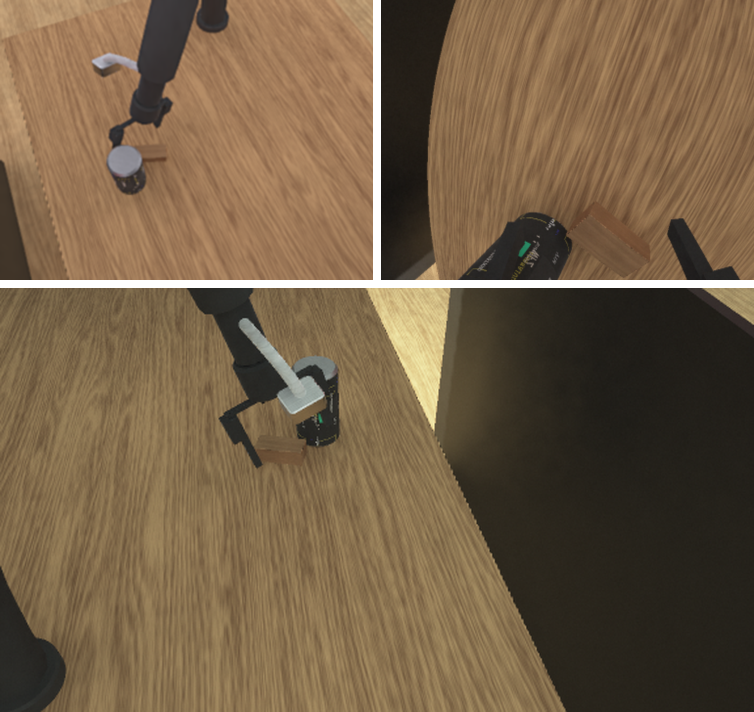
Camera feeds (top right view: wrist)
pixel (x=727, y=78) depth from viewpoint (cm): 13.4
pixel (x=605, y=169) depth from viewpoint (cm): 18.0
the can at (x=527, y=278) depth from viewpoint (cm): 13.2
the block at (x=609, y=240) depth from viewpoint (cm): 16.7
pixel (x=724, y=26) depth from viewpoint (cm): 12.5
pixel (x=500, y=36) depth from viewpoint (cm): 18.3
